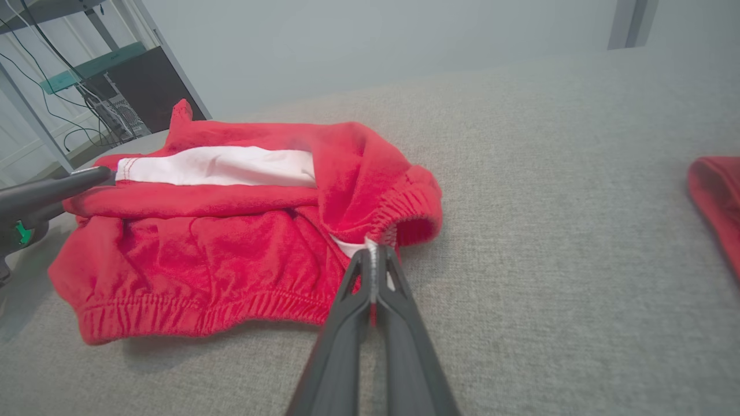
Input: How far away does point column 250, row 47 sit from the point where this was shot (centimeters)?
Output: Close to 64.4 cm.
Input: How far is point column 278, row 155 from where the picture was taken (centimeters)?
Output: Point column 278, row 155 sits about 17.2 cm away.
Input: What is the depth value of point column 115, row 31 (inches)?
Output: Maybe 52.5 in.
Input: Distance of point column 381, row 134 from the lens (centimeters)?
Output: 22.7 cm.
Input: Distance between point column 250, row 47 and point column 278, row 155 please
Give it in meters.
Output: approx 0.643 m
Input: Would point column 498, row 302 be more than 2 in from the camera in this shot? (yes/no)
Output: yes
